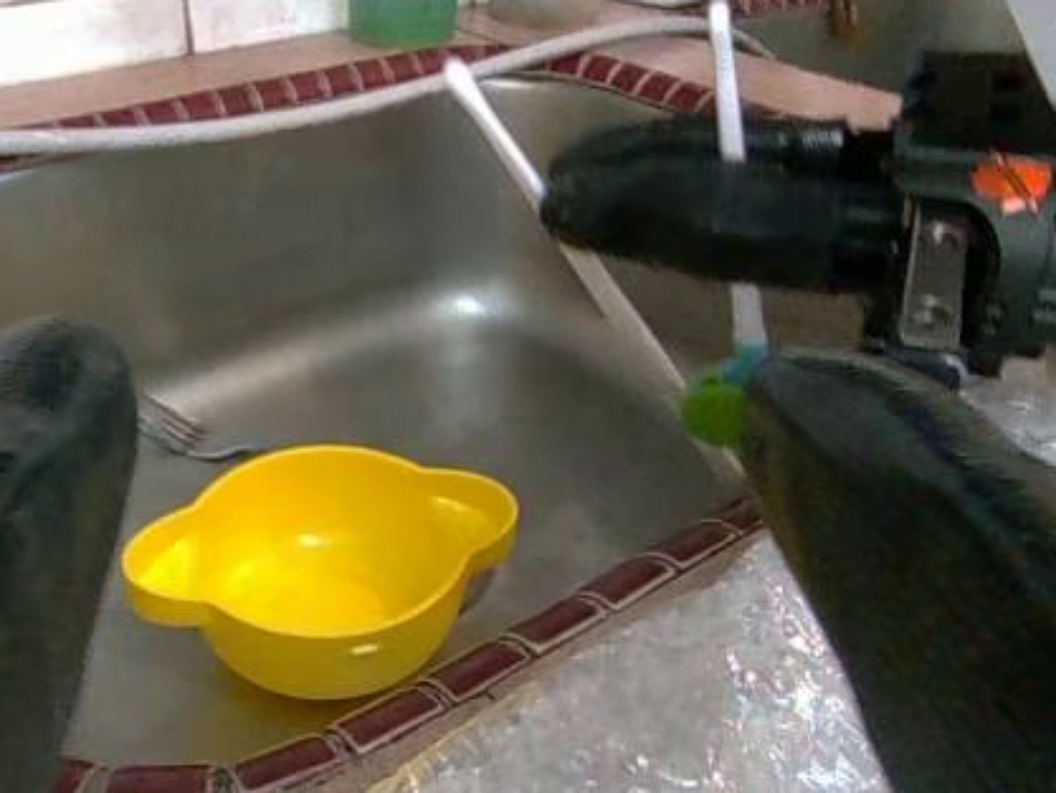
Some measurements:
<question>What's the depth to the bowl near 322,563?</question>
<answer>38.5 cm.</answer>
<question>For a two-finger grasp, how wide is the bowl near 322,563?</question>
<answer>11.3 cm.</answer>
